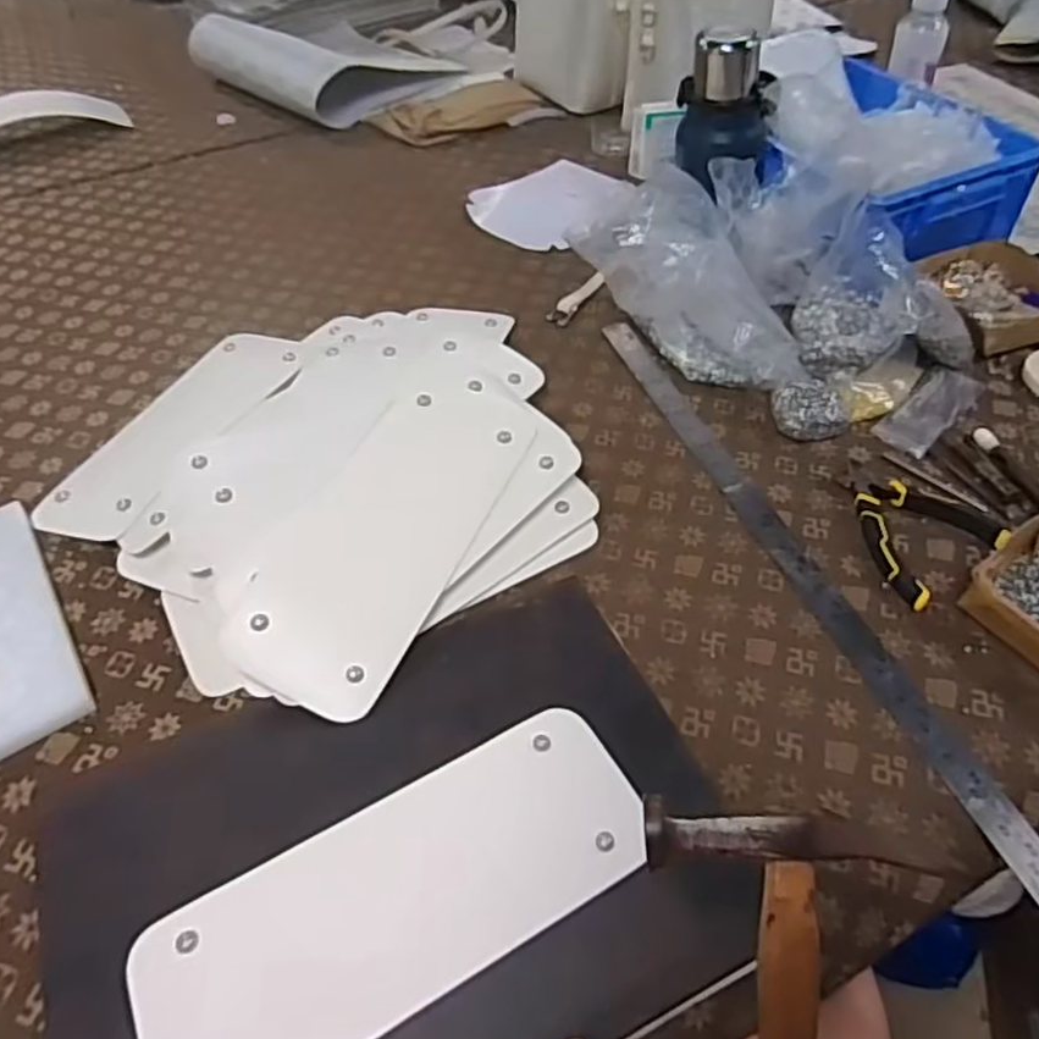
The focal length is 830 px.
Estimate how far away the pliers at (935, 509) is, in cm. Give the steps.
Edges: (845, 485), (929, 587)
Actual span across the line of sight ≈ 11.0 cm
Span in pixels = √((929 - 845)² + (587 - 485)²) = 132 px
Distance from the camera = focal length · actual span / span in pixels = 830 · 11.0 / 132 = 69.2 cm
